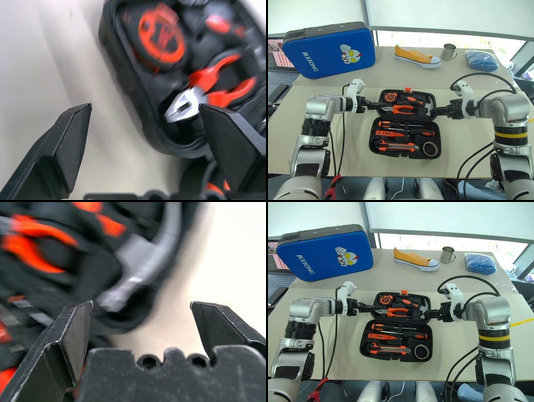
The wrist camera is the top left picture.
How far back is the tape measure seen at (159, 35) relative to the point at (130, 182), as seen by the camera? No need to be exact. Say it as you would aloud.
twenty-one millimetres

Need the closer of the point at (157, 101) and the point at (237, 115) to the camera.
the point at (237, 115)

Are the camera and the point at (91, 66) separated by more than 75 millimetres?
yes

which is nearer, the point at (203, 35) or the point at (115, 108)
the point at (115, 108)

